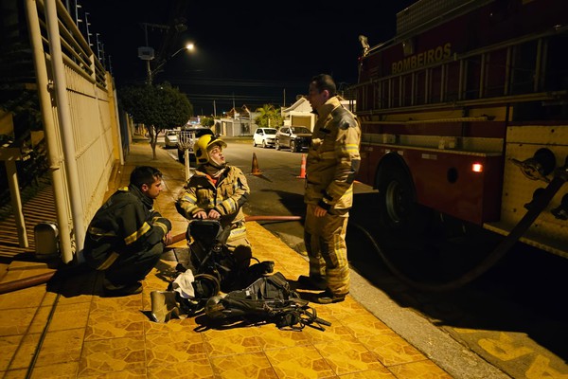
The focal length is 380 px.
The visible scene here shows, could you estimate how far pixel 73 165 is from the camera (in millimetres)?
3633

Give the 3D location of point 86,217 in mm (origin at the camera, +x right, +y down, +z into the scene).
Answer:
(-2188, 310, 4176)

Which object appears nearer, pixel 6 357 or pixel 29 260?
pixel 6 357

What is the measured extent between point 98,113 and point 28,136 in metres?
1.43

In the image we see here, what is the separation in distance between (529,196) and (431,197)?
144cm

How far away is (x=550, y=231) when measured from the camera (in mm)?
3521

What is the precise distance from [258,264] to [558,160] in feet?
9.42

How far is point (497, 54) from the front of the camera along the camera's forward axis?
160 inches

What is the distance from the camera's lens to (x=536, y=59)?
344 centimetres

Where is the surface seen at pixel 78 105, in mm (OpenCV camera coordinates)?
(-2498, -1017, 4570)

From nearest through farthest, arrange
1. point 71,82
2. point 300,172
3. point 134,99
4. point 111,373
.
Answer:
point 111,373, point 71,82, point 300,172, point 134,99

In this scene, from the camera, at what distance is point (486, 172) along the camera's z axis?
13.2 feet

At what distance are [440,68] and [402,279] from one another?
9.32ft

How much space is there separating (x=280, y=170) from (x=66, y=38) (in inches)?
409

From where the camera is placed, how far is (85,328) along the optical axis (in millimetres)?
2828

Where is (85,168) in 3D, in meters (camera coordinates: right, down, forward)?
(-2.45, -0.26, 4.66)

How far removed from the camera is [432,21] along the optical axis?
202 inches

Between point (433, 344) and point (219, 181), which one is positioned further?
point (219, 181)

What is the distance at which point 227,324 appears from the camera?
299 cm

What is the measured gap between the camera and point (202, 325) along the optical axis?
296cm

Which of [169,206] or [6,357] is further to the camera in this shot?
[169,206]

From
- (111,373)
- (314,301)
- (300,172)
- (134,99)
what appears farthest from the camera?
(134,99)

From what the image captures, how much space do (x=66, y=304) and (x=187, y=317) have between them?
107 centimetres
